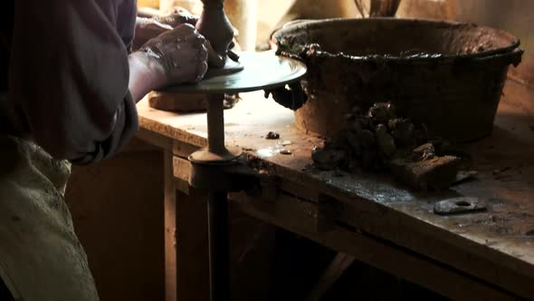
Operator: How far are the potter's wheel seen at (x=249, y=76) and the large clay-covered basin seen at (x=402, y=72) from each other? Answer in metres. Round it.
Robot: 0.3
Operator: Please, the length of the potter's wheel? Answer in metres. Round it.
Robot: 0.3
